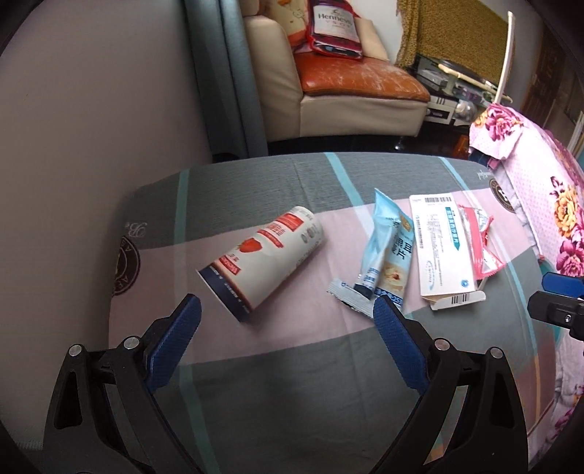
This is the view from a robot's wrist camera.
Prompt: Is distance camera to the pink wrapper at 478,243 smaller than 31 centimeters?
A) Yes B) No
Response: A

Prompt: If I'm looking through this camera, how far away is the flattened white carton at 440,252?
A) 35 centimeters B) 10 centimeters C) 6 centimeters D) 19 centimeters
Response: D

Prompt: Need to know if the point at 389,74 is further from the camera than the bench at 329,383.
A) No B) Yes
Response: B

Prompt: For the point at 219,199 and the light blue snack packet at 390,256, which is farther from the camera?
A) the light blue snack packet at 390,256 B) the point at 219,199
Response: B

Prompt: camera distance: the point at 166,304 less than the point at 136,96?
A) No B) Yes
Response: B

